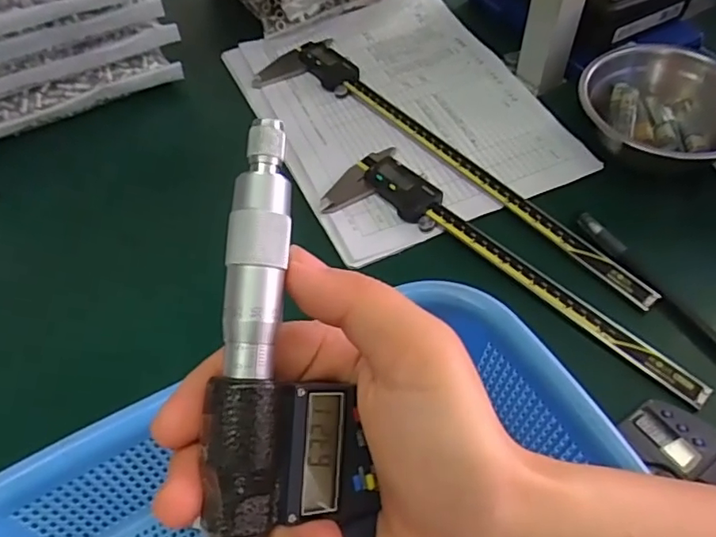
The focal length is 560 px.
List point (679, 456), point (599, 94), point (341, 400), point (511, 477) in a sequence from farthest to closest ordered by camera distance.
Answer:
point (599, 94) > point (679, 456) > point (341, 400) > point (511, 477)

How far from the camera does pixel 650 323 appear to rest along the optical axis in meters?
0.36

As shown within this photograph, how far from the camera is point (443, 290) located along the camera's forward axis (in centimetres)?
29.2

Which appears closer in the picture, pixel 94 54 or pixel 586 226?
pixel 586 226

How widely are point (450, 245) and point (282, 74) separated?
0.783ft

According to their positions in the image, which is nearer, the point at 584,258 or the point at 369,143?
the point at 584,258

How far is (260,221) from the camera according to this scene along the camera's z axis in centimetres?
16.5

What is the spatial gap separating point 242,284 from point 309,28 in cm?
45.4

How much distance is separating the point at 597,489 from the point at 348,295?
8.9 centimetres

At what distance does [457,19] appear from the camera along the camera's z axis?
0.54 meters

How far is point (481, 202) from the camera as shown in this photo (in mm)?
416

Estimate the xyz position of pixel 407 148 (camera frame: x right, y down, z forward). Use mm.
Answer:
(40, -97, 451)

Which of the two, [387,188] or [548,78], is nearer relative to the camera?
[387,188]

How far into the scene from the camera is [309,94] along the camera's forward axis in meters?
0.50

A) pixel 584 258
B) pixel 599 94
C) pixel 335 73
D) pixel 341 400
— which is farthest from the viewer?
pixel 335 73

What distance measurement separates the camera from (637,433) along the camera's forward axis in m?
0.29

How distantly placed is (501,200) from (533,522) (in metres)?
0.30

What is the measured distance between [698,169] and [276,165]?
37.9 centimetres

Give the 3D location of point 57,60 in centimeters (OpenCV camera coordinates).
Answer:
(-25.0, -17.3, 46.9)

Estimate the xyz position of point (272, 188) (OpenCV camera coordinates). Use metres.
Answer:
(-0.026, -0.024, 0.167)

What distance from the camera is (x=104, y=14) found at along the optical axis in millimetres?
457

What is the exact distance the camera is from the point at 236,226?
0.536 ft

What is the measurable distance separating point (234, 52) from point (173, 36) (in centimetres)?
6.3
